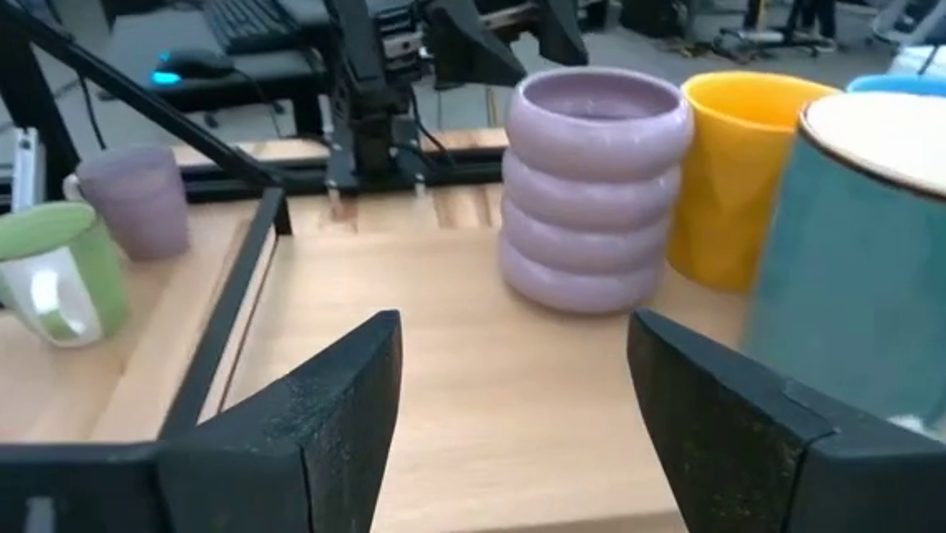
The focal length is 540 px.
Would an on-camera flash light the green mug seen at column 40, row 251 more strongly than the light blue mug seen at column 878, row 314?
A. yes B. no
B

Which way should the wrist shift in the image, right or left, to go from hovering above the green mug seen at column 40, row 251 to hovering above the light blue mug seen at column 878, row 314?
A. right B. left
A

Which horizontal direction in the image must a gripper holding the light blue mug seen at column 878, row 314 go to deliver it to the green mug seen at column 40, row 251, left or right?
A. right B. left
B

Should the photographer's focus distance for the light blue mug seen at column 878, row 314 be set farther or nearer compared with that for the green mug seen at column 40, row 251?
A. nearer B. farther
A

